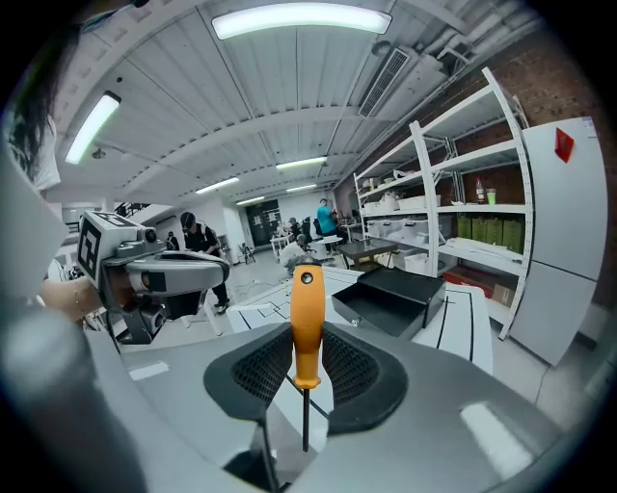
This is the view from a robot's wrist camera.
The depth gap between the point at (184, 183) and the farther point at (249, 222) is 2.44 meters.
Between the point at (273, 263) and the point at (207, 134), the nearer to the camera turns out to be the point at (207, 134).
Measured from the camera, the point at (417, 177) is 1.44 meters away.
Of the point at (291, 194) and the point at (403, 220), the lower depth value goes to the point at (403, 220).
